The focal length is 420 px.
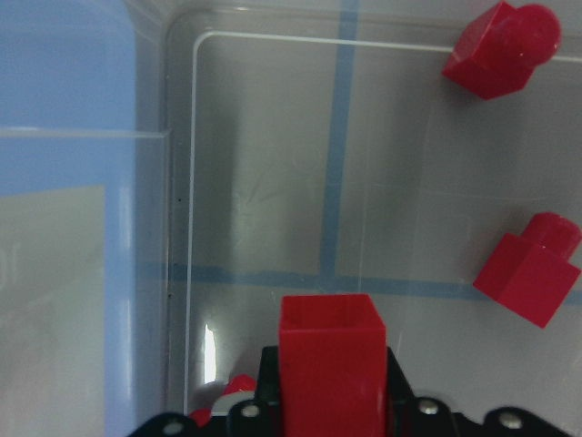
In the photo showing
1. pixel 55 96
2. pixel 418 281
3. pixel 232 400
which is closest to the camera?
pixel 232 400

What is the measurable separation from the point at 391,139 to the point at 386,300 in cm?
9.6

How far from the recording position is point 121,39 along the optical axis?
0.21m

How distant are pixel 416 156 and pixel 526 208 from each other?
73 mm

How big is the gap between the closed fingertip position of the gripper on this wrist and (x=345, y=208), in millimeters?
109

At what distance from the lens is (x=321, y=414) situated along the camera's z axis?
0.412 feet

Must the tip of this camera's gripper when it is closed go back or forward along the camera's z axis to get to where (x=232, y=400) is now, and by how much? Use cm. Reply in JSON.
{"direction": "back", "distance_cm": 2.5}

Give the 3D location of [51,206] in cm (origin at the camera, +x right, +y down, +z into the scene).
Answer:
(-12.9, -0.6, 22.2)

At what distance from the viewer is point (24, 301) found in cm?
21.6

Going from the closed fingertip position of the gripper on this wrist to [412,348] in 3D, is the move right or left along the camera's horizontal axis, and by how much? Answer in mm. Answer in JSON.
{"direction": "right", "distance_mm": 60}

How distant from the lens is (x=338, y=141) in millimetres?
241

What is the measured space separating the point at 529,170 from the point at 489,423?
0.18 meters

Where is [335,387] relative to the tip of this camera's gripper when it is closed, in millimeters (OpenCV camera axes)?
(0, -8, -35)

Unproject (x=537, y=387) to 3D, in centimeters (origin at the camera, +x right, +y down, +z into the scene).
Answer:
(15.2, 10.6, 26.3)

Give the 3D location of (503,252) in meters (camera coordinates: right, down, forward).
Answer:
(0.120, 0.020, 0.242)

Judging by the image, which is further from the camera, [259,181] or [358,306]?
[259,181]

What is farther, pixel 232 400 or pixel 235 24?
pixel 235 24

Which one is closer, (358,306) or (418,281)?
(358,306)

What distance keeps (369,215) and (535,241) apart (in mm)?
90

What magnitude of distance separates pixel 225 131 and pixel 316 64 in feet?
0.21

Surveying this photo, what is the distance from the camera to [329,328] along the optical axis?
0.414 ft

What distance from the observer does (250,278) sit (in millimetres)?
253

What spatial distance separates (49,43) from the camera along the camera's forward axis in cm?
20.0

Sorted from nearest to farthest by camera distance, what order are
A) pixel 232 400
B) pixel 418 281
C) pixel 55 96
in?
pixel 232 400
pixel 55 96
pixel 418 281

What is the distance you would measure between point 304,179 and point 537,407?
207mm

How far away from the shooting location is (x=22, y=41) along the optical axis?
193 millimetres

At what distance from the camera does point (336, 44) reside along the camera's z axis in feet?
0.77
